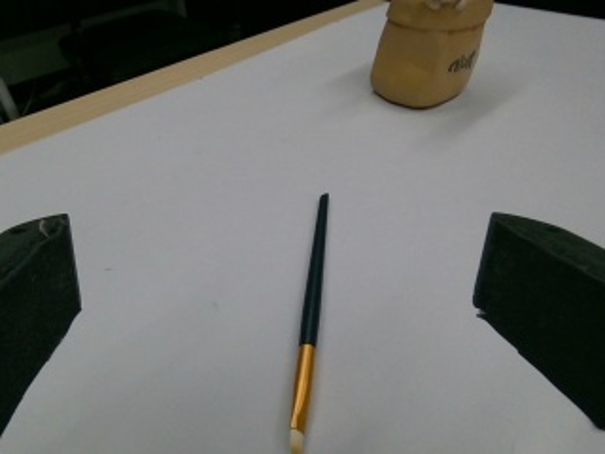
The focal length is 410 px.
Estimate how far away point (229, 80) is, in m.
0.394
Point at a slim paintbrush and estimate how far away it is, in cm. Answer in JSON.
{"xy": [311, 320], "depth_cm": 18.4}
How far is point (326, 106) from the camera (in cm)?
34.2
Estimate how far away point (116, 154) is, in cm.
30.7
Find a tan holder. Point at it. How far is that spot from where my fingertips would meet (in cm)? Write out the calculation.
Where the fingertips would meet: at (282, 254), depth ≈ 11.4 cm
Tan holder: at (430, 42), depth ≈ 29.5 cm
Forward = object depth - fingertip depth = 29.5 - 11.4 = 18.1 cm
Right of the fingertips ≈ 12.2 cm
Down from the fingertips ≈ -14.1 cm
Straight-line distance = sqrt(forward^2 + right^2 + down^2) = sqrt(18.1^2 + 12.2^2 + (-14.1)^2) = 26.0 cm
